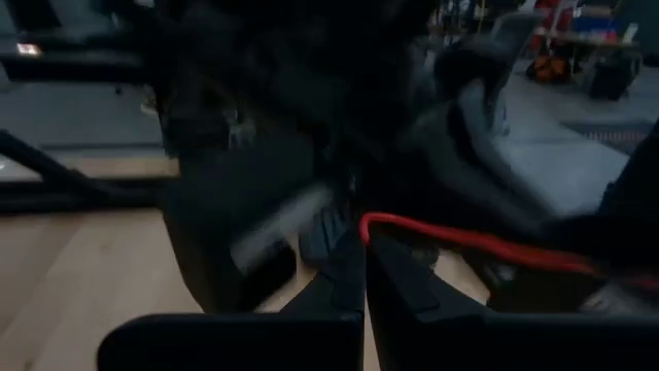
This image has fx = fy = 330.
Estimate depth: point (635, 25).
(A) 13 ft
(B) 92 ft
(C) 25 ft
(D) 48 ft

A

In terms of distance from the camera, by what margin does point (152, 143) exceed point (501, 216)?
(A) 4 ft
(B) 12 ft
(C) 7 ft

C

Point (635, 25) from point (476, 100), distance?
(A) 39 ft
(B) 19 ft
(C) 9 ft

B

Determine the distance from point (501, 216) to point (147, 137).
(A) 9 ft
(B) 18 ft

A

